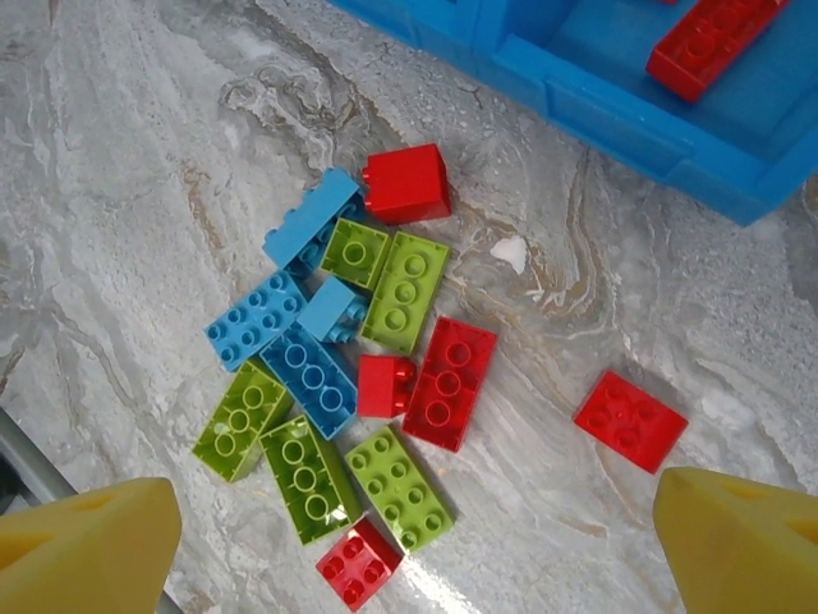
one of the loose legos width, estimated: 31 mm.
